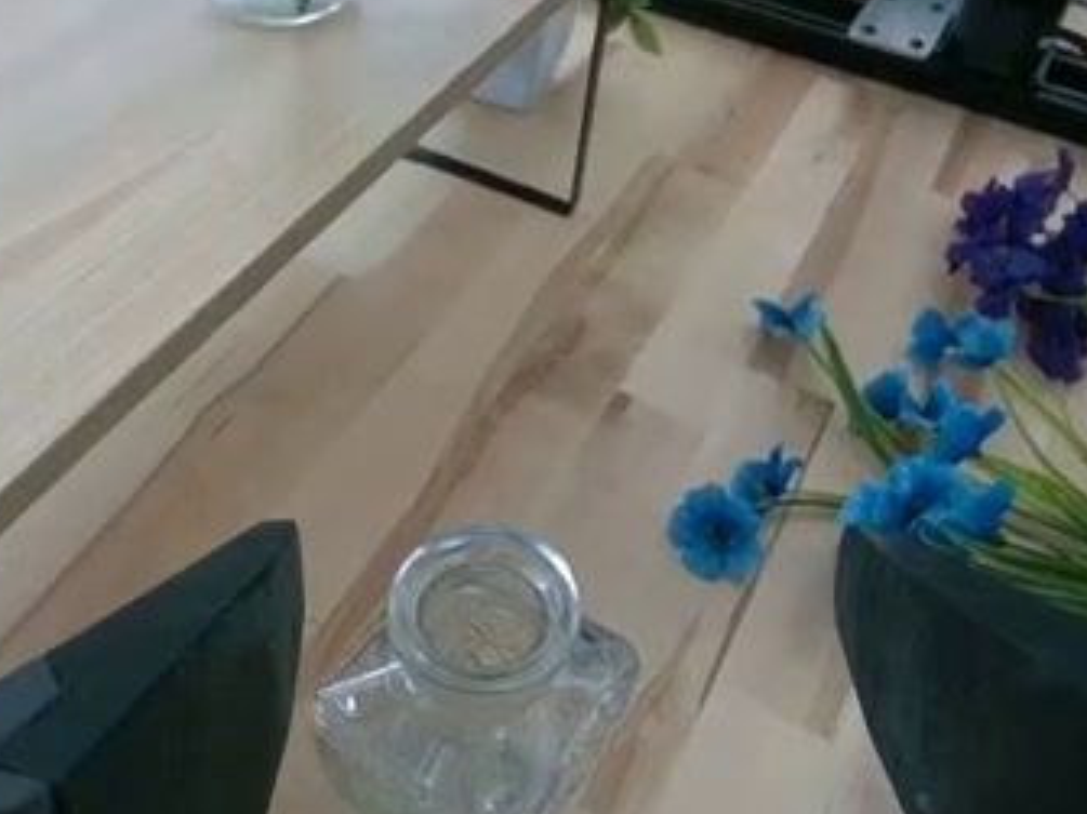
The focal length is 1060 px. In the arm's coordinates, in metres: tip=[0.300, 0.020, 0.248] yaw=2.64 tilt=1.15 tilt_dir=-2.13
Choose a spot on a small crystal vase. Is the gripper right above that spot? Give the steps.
Small crystal vase: at (478, 702)
Going straight down, the gripper lands: below the picture
Error right in the picture: about 0.004 m
Error up in the picture: about 0.058 m
Picture right, in the arm's axes = (cos(yaw), sin(yaw)) = (cos(2.64), sin(2.64)) = (-0.877, 0.481)
Picture up, in the arm's axes = (-sin(yaw), cos(yaw)) = (-0.481, -0.877)
Move = error right * picture right + error up * picture up = 0.004 * (-0.877, 0.481) + 0.058 * (-0.481, -0.877) = (-0.031, -0.049) m
Goal = tip + move = (0.300, 0.020) + (-0.031, -0.049) = (0.269, -0.029) m
Distance to move = sqrt((-0.031)^2 + (-0.049)^2) = 0.058 m
Lined up (within 0.02 m)? 0.058 >= 0.02, so no
